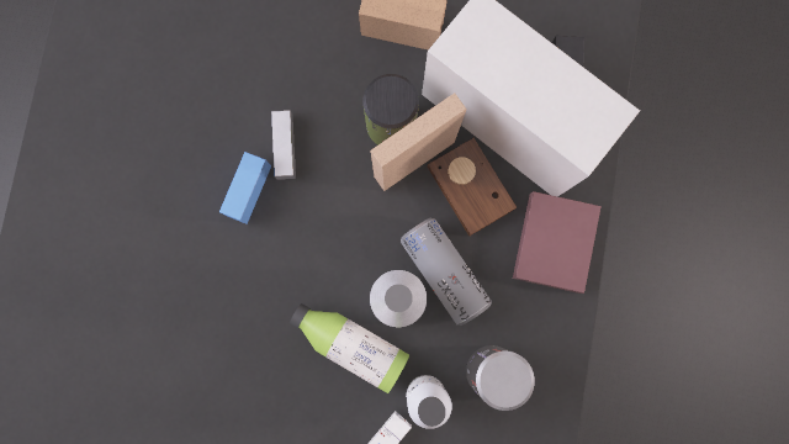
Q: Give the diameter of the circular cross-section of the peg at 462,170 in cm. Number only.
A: 3.5
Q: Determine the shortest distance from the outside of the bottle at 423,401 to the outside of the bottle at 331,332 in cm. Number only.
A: 2.0
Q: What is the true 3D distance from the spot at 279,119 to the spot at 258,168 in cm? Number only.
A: 7.4
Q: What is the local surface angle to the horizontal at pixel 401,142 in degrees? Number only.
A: 1
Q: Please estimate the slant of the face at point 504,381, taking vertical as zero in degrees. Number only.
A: 90
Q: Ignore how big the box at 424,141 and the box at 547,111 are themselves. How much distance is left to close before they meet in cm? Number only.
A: 1.8
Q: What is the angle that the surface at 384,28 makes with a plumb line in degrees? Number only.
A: 0
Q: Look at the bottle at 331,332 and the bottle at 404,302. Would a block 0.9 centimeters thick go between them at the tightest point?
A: Yes.
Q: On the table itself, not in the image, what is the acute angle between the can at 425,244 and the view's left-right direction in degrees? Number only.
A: 56
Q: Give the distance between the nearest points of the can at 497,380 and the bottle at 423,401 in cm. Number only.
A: 3.2
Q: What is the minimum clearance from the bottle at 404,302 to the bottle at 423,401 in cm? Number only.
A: 7.0
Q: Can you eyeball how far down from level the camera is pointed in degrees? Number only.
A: 84
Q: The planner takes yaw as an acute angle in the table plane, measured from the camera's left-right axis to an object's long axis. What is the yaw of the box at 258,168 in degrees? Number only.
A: 68
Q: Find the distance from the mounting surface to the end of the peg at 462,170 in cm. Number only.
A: 0.7
